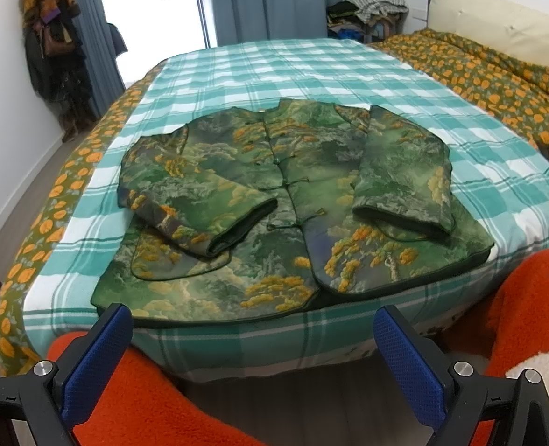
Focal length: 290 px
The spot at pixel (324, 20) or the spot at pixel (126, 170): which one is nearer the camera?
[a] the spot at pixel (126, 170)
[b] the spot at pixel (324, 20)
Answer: [a] the spot at pixel (126, 170)
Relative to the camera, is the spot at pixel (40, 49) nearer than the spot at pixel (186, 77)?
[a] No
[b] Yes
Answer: [a] No
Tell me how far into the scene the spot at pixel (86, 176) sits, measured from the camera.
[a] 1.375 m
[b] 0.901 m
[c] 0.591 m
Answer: [c] 0.591 m
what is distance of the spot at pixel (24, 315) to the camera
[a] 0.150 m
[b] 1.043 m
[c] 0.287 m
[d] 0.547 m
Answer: [c] 0.287 m
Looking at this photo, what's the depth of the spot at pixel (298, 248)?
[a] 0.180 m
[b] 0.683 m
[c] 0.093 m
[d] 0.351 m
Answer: [d] 0.351 m
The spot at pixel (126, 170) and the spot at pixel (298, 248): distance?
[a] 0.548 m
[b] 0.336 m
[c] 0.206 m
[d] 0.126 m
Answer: [b] 0.336 m
